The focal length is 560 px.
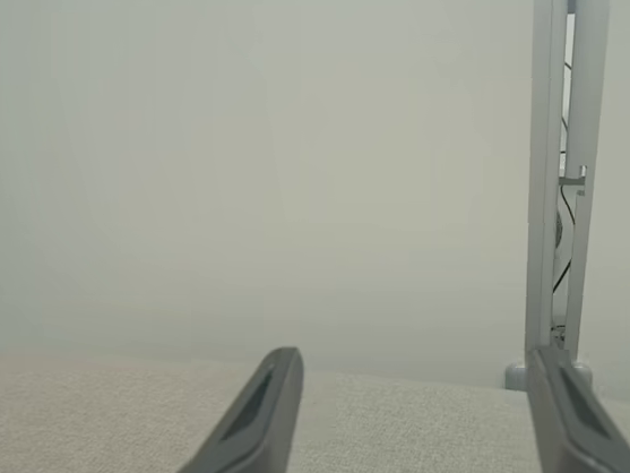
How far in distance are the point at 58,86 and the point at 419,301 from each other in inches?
22.41

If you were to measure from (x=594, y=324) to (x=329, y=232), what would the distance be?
371 mm

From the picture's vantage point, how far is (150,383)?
0.539 metres

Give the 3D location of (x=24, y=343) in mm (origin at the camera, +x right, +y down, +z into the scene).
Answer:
(-501, 190, 1043)

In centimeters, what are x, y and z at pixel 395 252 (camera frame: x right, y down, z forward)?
(10.6, 2.2, 74.2)

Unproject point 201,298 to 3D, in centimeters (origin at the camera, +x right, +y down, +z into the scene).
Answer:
(-16.9, 9.5, 87.8)

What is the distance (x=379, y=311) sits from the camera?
776 mm

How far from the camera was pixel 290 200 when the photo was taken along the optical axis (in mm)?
776

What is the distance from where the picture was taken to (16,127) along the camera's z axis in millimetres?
897

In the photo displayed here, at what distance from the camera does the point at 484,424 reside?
0.399 metres

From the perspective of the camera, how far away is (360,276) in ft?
2.532

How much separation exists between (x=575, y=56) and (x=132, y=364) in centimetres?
57.3

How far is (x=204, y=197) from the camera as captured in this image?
82.3cm

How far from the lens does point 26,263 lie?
980mm

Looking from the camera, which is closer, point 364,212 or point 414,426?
point 414,426

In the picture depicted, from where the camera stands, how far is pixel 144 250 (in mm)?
888

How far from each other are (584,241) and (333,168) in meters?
0.329

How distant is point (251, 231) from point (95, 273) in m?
0.287

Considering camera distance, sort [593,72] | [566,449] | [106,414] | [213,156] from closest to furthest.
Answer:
1. [566,449]
2. [106,414]
3. [593,72]
4. [213,156]

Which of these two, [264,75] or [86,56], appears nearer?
[264,75]

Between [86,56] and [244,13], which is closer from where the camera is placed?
[244,13]

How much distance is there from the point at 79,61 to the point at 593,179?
0.676 m

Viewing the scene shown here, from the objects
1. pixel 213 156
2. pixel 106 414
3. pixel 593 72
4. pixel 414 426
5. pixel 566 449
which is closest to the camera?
pixel 566 449
